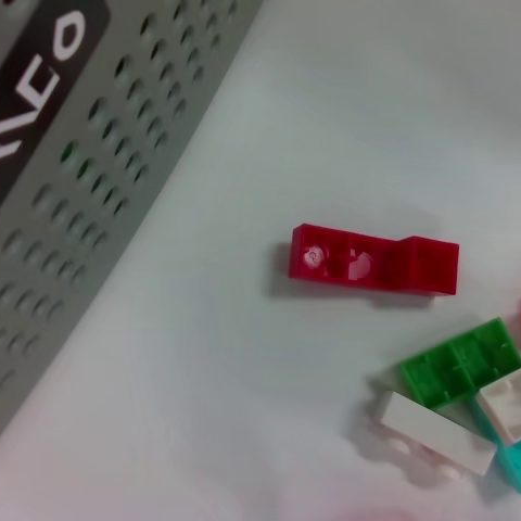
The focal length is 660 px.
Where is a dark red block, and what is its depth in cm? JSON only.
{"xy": [415, 265], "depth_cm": 19.7}
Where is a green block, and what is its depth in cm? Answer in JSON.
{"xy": [441, 377], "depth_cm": 19.3}
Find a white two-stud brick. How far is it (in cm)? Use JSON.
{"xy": [450, 444], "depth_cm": 18.3}
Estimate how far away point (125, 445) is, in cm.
19.7
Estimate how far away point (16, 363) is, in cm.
16.8
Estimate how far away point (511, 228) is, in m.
0.205
